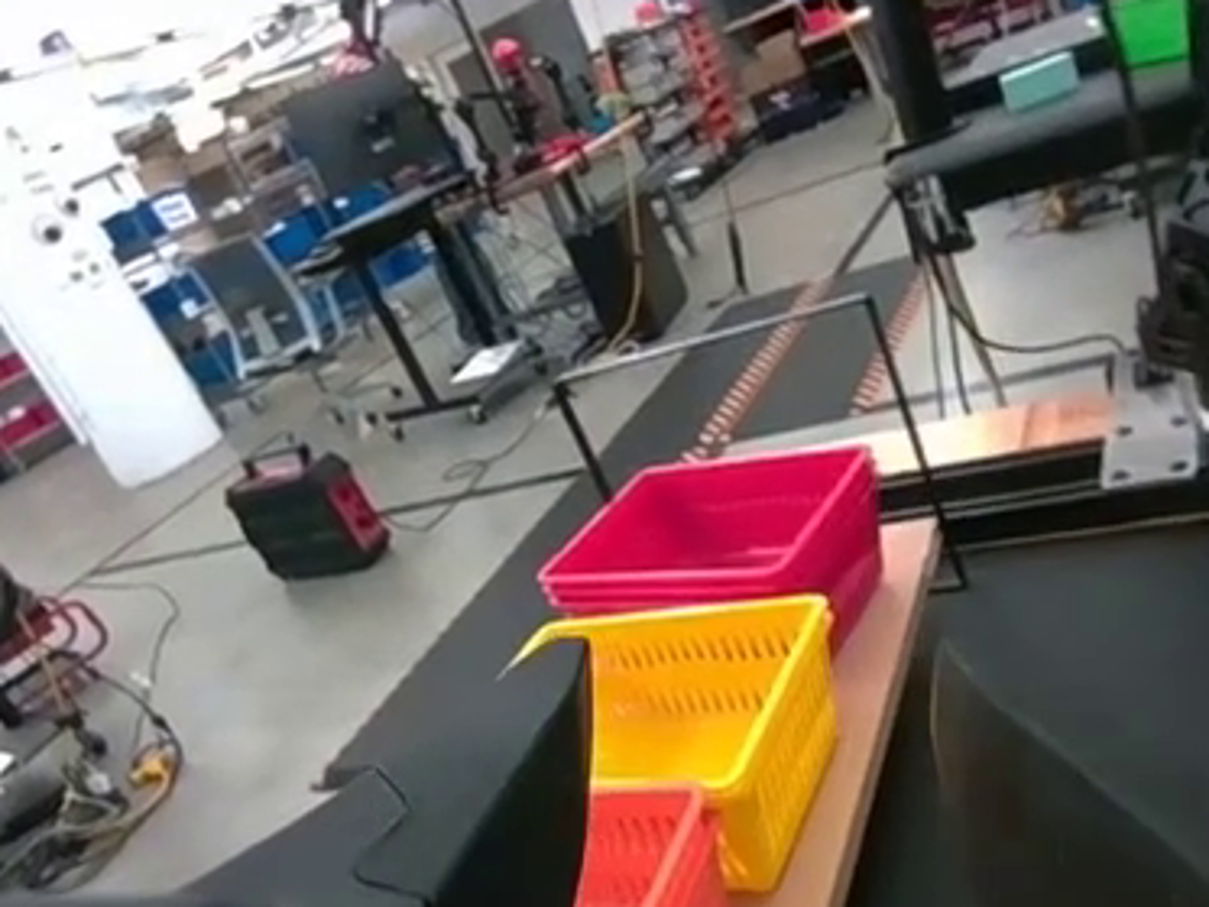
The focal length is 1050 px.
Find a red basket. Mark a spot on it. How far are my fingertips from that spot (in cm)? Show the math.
Where the fingertips would meet: pixel (767, 683), depth ≈ 11.0 cm
Red basket: pixel (721, 532), depth ≈ 59.6 cm
Ahead = object depth - fingertip depth = 59.6 - 11.0 = 48.6 cm
Right of the fingertips ≈ 1.9 cm
Down from the fingertips ≈ 0.0 cm
Distance = sqrt(ahead^2 + right^2 + down^2) = sqrt(48.6^2 + 1.9^2 + 0.0^2) = 48.6 cm
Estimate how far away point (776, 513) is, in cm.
57.3
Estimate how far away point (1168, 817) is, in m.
0.067
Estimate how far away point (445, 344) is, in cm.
514.3
